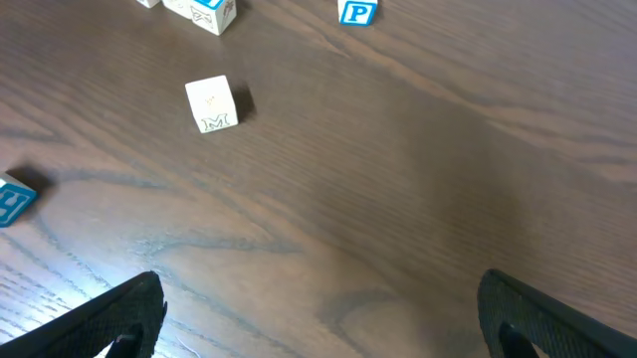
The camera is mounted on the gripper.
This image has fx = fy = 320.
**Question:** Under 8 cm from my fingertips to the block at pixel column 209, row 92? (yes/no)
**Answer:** No.

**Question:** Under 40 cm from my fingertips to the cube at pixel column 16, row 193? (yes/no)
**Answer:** Yes.

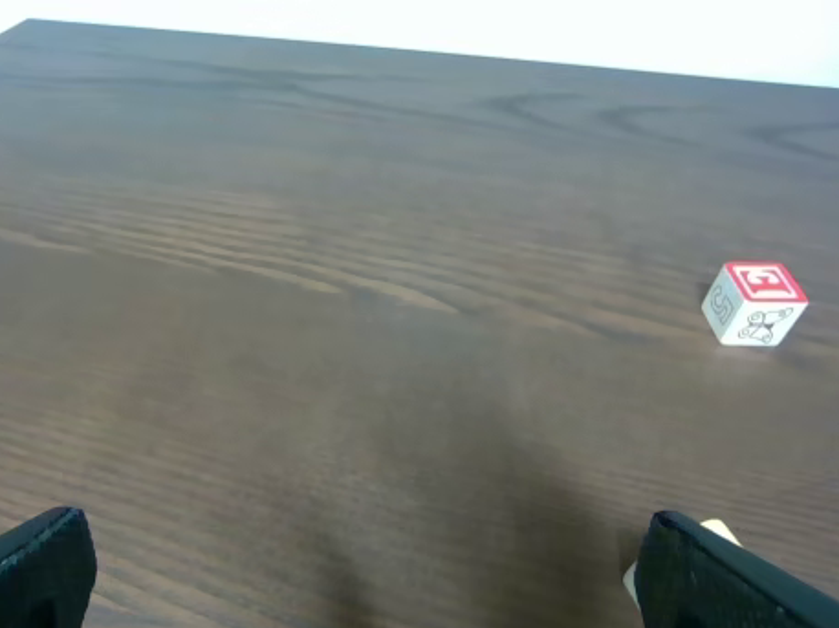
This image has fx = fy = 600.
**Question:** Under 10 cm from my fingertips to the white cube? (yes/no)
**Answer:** No.

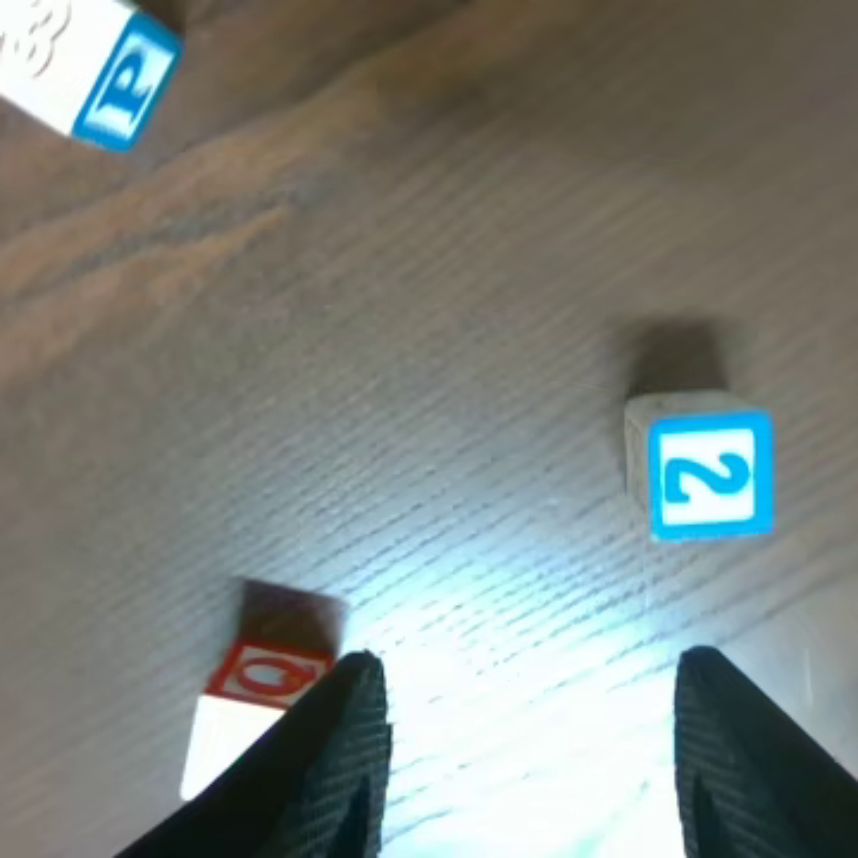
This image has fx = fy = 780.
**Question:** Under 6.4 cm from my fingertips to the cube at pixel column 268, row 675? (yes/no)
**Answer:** No.

